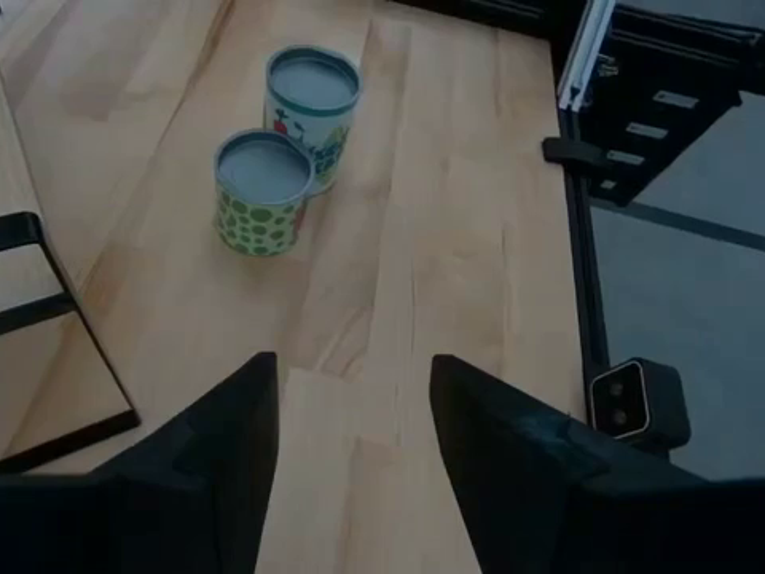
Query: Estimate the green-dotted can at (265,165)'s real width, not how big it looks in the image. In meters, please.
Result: 0.056 meters
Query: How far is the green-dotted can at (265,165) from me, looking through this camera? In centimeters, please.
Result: 33.4 centimeters
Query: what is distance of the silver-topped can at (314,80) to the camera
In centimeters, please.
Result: 34.1 centimeters
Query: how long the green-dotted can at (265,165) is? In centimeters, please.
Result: 8.2 centimeters
